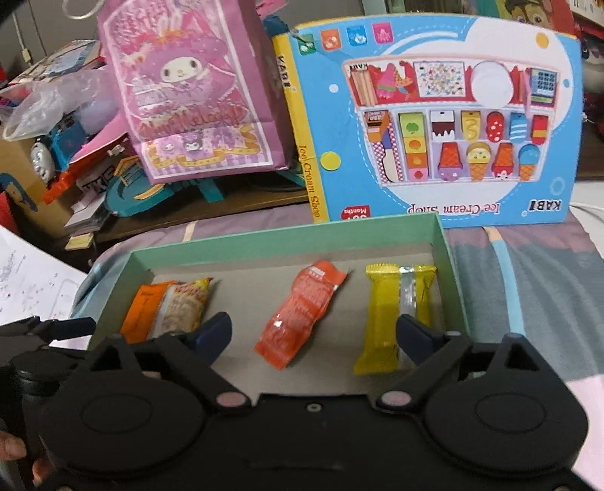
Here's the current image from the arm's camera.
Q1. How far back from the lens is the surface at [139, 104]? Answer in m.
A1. 0.25 m

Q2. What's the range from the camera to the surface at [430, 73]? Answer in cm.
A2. 20 cm

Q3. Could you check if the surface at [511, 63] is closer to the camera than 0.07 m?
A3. No

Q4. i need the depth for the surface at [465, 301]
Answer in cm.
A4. 23 cm

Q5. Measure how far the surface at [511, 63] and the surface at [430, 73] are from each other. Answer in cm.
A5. 9 cm

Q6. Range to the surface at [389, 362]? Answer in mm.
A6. 199 mm

